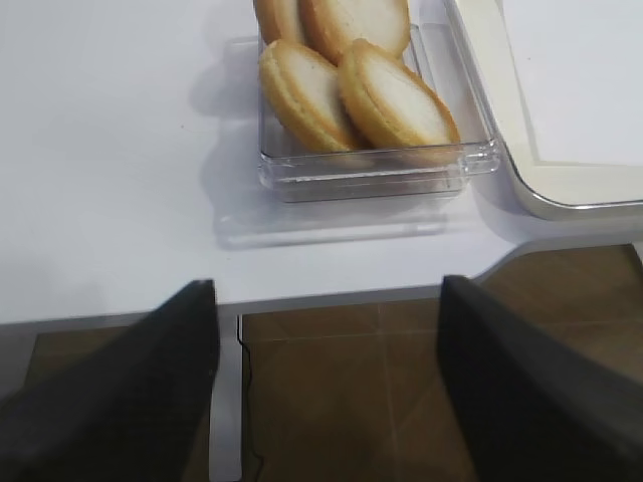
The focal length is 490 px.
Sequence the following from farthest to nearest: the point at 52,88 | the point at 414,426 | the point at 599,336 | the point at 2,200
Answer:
the point at 599,336, the point at 414,426, the point at 52,88, the point at 2,200

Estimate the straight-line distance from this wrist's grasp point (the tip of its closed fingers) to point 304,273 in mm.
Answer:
168

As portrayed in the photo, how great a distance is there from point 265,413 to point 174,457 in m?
1.00

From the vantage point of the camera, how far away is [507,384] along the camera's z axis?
0.08 meters

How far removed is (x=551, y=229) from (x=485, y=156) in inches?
2.50

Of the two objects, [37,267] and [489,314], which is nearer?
[489,314]

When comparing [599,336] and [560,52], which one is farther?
[599,336]

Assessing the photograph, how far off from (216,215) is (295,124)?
0.08 m

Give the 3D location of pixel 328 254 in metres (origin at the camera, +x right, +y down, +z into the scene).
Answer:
(0.003, 0.022, 0.296)

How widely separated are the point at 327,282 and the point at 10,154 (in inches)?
9.52

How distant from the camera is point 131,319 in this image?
0.924 ft

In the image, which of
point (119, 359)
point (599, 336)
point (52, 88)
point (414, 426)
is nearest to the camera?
point (119, 359)

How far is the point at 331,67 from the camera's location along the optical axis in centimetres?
32.6

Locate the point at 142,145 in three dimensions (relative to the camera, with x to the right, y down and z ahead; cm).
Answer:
(-12.7, -5.1, 34.7)

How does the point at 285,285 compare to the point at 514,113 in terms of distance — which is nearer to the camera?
the point at 285,285

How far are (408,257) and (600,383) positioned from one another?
0.22 metres

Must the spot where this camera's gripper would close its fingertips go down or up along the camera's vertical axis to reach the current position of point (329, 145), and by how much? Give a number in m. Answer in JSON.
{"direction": "up", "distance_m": 0.069}

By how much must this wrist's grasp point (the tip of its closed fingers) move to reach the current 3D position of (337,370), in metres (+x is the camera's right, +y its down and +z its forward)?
(0.030, 0.300, 0.944)

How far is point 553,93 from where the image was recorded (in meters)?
0.36

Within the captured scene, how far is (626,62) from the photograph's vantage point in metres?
0.38

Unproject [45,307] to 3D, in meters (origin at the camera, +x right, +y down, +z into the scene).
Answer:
(-0.157, 0.051, 0.281)

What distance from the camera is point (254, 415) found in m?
1.02

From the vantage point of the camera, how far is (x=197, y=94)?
1.226 feet

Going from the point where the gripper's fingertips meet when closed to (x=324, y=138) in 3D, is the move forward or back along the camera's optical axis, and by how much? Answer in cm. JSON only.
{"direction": "forward", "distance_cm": 15.4}

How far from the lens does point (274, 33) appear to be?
1.049 feet

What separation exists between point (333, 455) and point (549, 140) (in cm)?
83.3

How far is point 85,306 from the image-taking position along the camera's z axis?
280 millimetres
